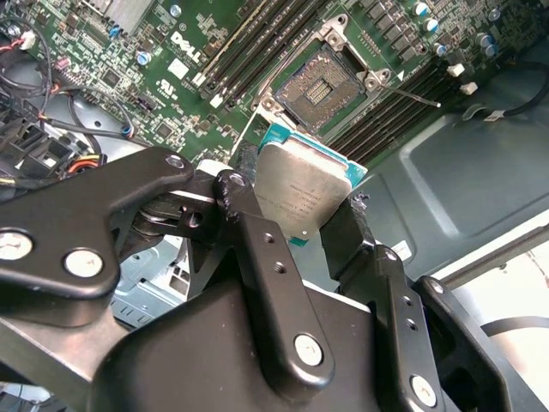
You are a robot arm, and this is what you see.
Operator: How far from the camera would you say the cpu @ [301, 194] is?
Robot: about 14.3cm
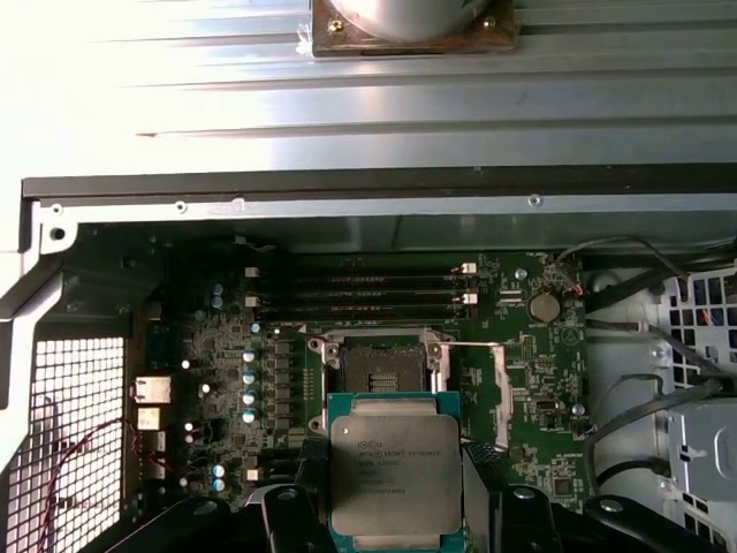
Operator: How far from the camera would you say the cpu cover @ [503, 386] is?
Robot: about 31.5cm
